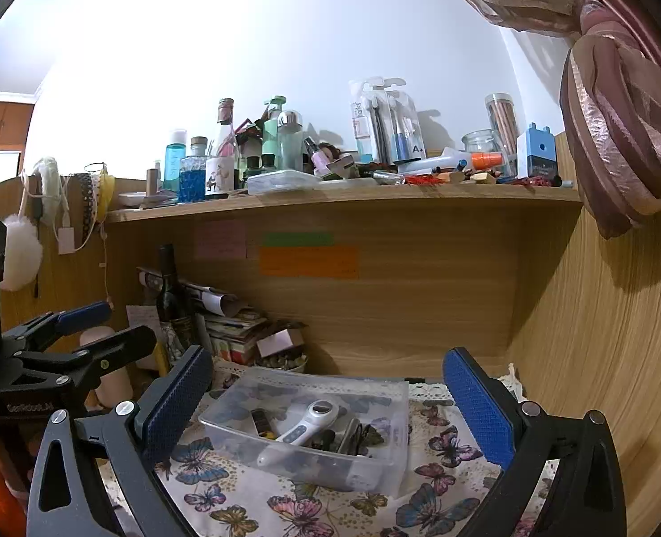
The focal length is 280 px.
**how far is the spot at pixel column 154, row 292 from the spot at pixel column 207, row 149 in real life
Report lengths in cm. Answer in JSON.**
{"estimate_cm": 32.1}

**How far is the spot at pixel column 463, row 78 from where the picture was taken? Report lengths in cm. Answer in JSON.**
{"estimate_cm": 41.5}

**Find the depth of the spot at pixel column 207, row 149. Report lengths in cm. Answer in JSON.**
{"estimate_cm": 38.8}

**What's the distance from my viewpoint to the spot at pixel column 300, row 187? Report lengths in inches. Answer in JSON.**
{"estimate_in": 11.6}

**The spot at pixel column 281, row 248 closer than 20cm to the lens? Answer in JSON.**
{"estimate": false}

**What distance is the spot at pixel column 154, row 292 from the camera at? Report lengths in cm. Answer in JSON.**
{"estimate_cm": 50.0}

